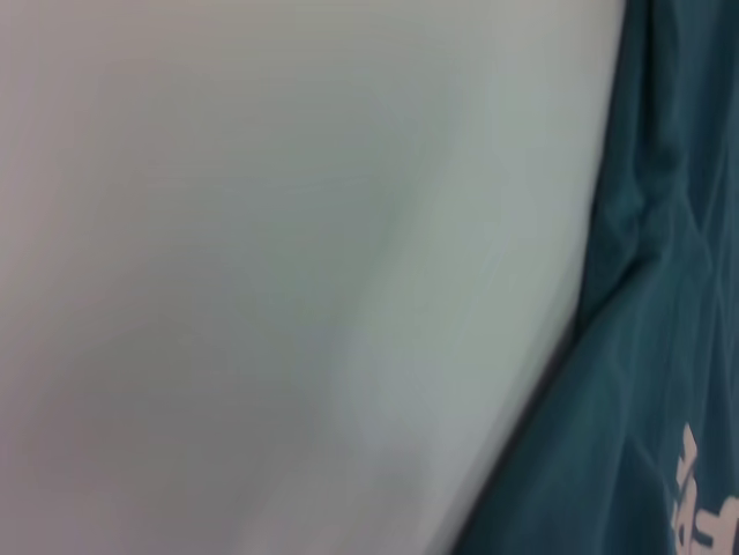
depth of the surface at column 126, row 339 (inches) = 4.4
the surface at column 666, row 26 vs the surface at column 283, row 324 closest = surface at column 283, row 324
camera-to-surface at column 66, row 249 distance (inches) = 4.1
further back: the surface at column 81, row 116 or the surface at column 262, row 100 = surface at column 262, row 100
the surface at column 532, row 91 distance to camera (inches) = 9.2
